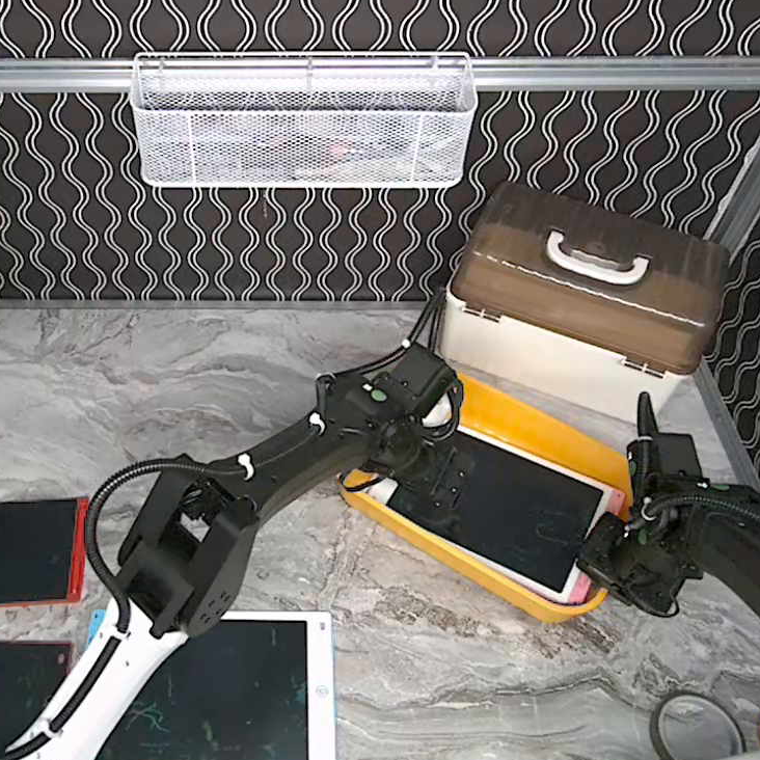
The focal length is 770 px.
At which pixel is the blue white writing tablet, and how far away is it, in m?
(252, 700), 0.855 m
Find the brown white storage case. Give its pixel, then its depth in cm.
(586, 305), 99.2 cm
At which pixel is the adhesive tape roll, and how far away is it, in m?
(686, 725), 0.835 m
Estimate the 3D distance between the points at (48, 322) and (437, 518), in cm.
66.0
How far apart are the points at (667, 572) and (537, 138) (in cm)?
59.8
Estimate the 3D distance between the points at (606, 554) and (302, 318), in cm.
58.2
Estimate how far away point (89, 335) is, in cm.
118.6
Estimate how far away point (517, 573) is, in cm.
91.1
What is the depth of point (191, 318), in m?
1.213
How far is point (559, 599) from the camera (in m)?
0.887
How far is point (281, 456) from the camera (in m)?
0.669
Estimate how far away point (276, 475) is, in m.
0.654
